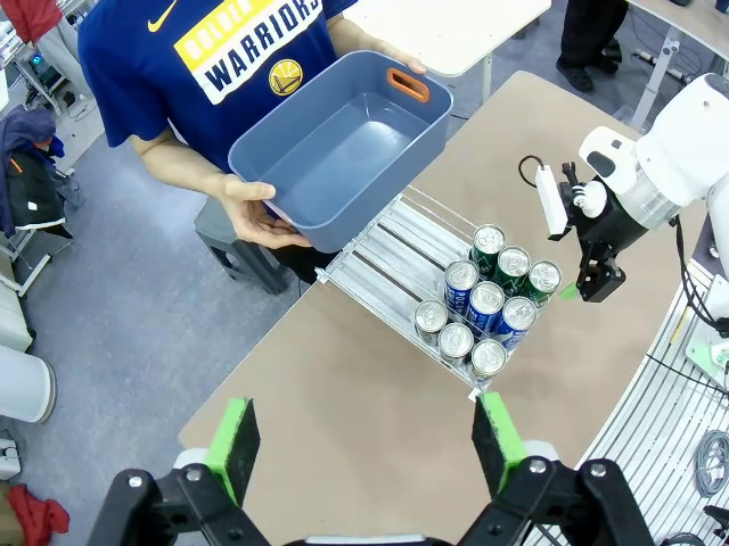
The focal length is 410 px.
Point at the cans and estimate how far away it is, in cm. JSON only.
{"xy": [483, 308], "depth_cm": 58.0}
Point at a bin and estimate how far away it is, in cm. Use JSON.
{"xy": [342, 141], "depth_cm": 60.5}
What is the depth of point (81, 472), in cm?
157.0
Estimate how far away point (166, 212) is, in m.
2.124
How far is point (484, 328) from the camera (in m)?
0.630
